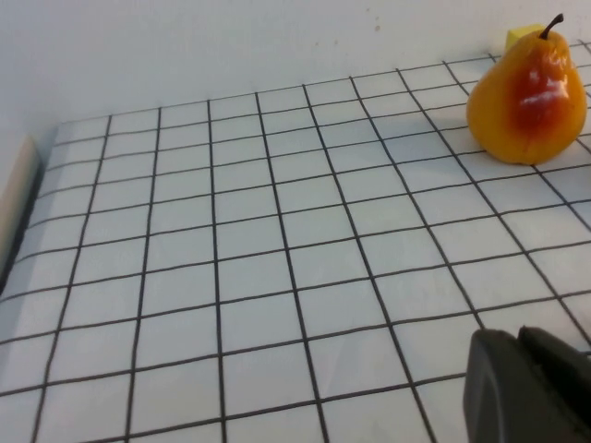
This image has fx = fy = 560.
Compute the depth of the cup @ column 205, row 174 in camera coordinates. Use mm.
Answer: not in frame
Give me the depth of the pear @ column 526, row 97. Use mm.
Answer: 406 millimeters
